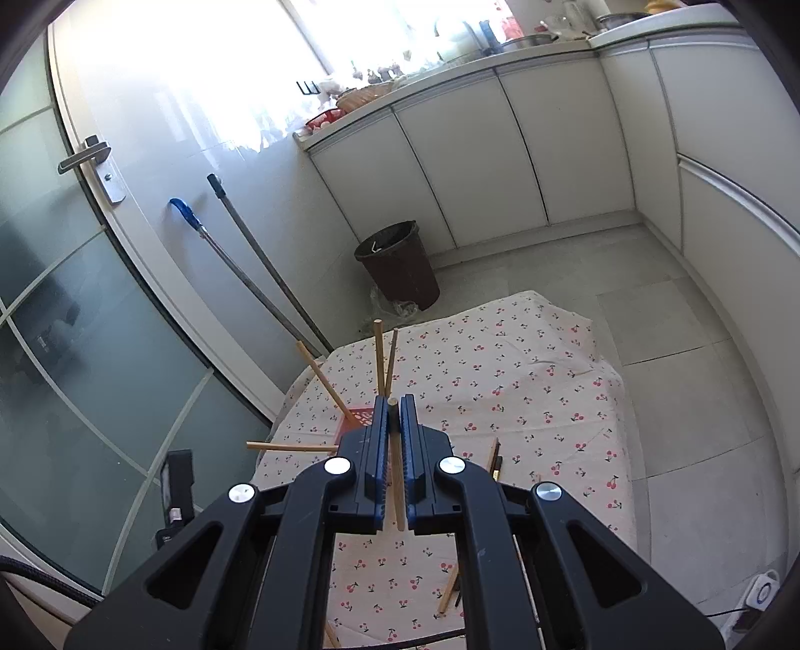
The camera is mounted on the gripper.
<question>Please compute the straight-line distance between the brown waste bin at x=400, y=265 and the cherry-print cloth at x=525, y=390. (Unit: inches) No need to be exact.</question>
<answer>About 29 inches, straight-line.</answer>
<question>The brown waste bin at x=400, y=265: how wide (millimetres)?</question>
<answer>The brown waste bin at x=400, y=265: about 221 millimetres.</answer>
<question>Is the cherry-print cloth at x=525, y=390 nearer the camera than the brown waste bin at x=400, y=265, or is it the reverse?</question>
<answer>It's the cherry-print cloth.</answer>
